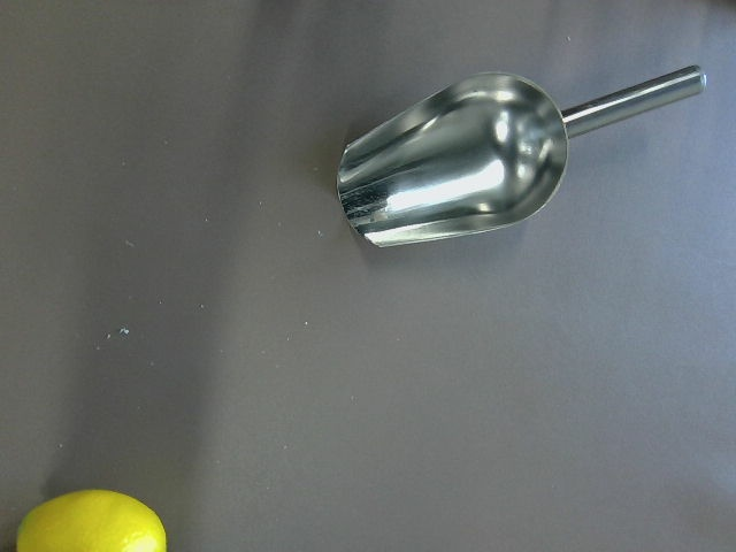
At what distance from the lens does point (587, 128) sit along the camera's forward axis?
339 mm

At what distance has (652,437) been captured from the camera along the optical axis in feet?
1.314

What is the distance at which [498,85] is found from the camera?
33.8 cm

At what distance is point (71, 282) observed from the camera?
346 mm

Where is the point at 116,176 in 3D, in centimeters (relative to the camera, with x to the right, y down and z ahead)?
(-16.5, -6.4, 34.6)

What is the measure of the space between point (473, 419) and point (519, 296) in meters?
0.095

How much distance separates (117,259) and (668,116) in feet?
1.316

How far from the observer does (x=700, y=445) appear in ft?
1.331

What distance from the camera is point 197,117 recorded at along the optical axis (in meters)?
0.351

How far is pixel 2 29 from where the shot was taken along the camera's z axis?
33.4 cm

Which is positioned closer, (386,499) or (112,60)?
(112,60)

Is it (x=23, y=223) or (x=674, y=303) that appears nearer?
(x=23, y=223)

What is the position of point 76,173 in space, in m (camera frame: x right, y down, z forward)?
(-0.189, -0.065, 0.343)

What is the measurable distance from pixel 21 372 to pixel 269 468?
0.174 m

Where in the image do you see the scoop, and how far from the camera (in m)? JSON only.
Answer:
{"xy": [454, 178], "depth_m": 0.350}

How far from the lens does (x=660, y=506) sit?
404 millimetres

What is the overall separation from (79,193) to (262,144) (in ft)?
0.399
